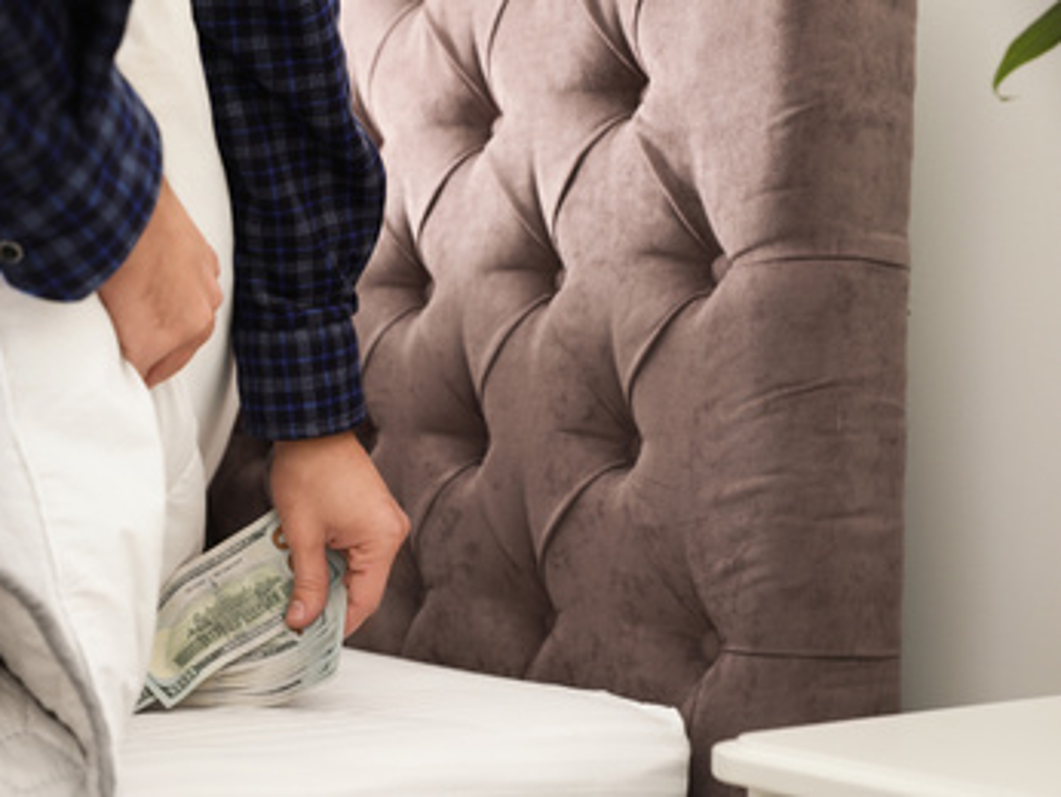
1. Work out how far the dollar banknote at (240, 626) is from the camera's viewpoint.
~1.28 m
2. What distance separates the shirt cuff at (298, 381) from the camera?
~1.29 m
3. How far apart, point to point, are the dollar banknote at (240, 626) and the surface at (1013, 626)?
~0.51 m
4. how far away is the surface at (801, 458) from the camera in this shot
~1.29 m
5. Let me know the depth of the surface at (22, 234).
~1.03 m
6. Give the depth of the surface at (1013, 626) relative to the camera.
~1.36 m
